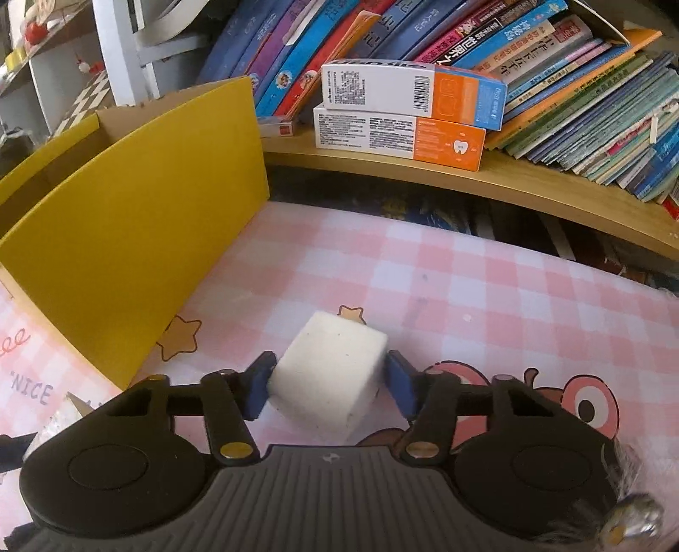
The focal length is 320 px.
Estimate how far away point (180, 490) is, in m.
0.043
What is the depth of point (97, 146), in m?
0.283
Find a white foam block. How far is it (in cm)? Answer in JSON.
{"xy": [324, 384], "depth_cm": 11.6}
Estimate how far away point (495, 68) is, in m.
0.204
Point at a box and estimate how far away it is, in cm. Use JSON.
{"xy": [451, 94], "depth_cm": 19.3}
